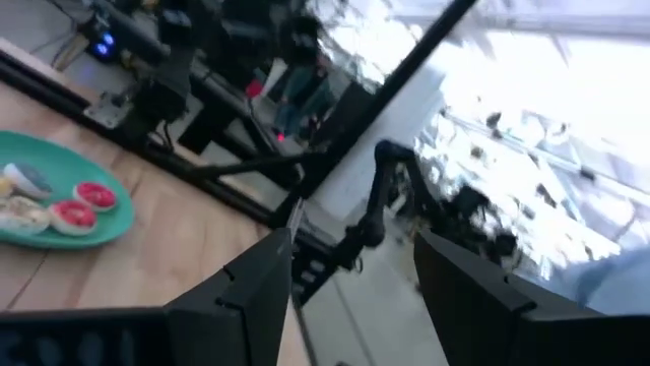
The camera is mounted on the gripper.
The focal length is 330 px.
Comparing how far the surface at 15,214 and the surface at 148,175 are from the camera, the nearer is the surface at 15,214.
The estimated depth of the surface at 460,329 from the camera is 77 mm.
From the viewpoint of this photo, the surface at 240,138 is 1028 mm away.
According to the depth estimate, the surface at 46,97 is 554 mm from the camera.
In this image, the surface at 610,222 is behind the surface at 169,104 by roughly 2299 mm.
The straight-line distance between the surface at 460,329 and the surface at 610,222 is 3778 mm.
